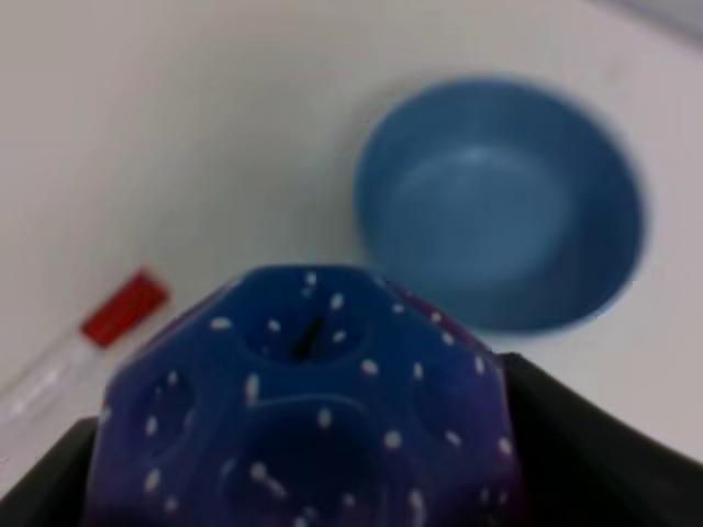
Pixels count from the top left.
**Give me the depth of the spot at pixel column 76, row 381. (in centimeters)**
30.4 cm.

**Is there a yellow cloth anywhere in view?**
No, there's no yellow cloth in view.

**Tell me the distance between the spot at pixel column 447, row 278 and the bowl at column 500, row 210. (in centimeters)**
4.5 cm.

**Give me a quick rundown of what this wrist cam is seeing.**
A dark blue, white-speckled object fills the bottom of the frame, with black parts on either side of it. Behind it on a pale surface are a round blue bowl and, to the left, a clear item with a red end.

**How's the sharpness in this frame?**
It's soft overall, and the background is noticeably blurry.

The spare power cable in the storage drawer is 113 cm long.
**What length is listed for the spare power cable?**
113 cm

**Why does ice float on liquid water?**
Ice is less dense than liquid water because water expands as it freezes.

